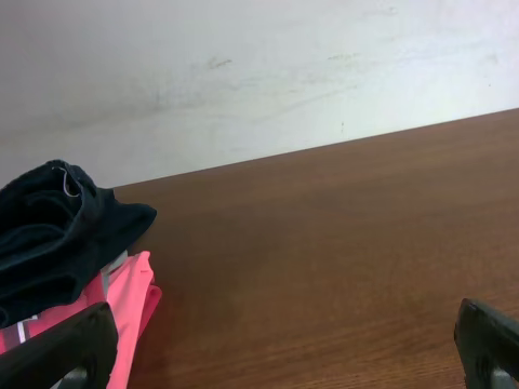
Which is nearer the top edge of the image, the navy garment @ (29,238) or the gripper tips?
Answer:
The navy garment @ (29,238)
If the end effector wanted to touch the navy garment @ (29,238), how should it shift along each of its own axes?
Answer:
16.3 cm to the left / 4.9 cm down / 11.4 cm forward
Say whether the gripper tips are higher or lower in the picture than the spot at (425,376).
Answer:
Higher
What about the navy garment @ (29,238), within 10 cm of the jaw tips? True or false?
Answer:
False
